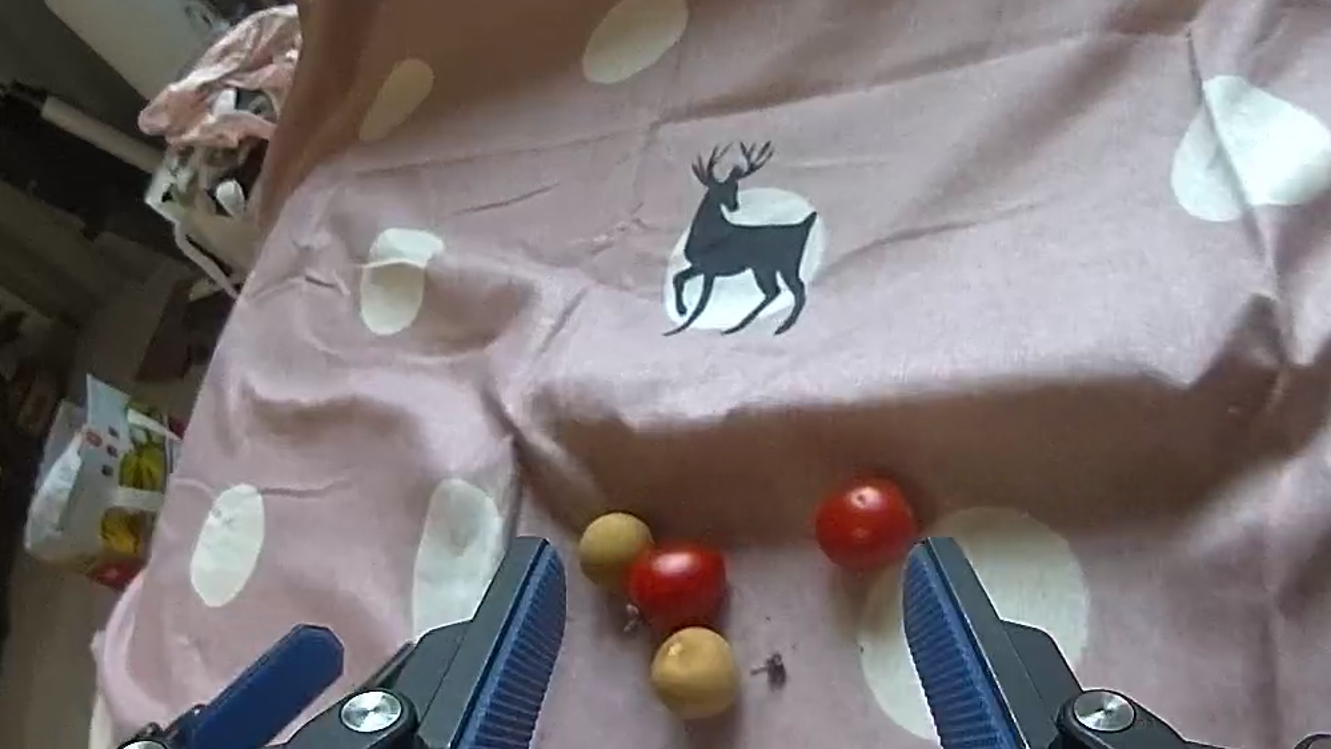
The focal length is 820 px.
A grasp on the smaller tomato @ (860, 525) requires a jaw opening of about 2.9 cm.
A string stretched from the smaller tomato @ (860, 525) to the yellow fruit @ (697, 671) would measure 6.4 cm.
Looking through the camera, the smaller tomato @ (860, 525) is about 23.0 cm away.
